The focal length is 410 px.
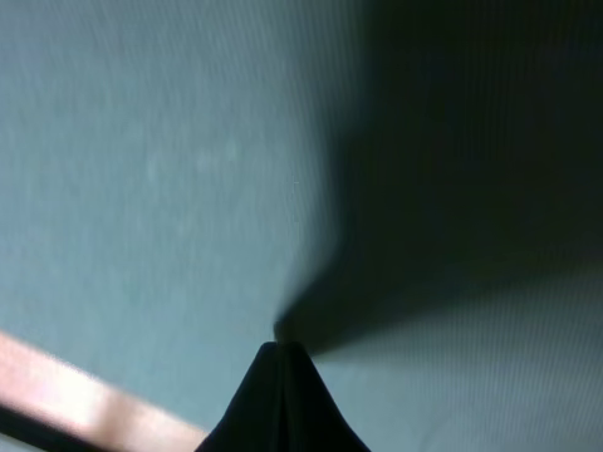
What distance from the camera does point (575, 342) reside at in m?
0.084

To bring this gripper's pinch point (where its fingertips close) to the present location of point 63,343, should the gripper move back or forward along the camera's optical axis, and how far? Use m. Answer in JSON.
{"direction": "forward", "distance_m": 0.019}

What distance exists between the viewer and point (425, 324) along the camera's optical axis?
0.286ft

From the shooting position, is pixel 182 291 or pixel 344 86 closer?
pixel 344 86

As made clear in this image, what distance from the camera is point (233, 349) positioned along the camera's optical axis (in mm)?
104

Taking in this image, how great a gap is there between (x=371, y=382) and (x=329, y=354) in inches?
0.51

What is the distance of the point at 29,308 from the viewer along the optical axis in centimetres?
10.7

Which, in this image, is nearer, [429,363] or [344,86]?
[344,86]

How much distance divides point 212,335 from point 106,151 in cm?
5.2

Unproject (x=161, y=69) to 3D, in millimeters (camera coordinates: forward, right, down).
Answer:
(63, -22, -25)

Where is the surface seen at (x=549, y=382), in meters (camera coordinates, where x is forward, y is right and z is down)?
(0.091, 0.054, 0.034)

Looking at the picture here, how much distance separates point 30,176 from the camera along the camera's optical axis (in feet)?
0.260

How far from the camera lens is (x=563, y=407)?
0.095 m

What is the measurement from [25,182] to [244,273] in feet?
0.160

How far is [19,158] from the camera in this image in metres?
0.077

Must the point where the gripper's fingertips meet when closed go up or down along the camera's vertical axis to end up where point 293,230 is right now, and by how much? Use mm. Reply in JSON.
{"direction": "up", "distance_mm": 34}

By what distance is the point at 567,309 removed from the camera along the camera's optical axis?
0.262 feet

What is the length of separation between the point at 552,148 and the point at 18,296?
12.5 cm

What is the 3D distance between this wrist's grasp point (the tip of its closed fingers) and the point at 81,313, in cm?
5.5

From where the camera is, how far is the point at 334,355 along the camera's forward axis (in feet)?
0.322

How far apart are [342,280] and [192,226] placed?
0.106ft

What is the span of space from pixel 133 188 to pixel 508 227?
69 mm

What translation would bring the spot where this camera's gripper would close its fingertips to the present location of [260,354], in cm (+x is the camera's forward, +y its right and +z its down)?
(-0.7, -0.4, -0.7)

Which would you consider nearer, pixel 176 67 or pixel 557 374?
pixel 176 67

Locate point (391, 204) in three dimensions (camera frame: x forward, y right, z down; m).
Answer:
(0.073, 0.016, -0.004)
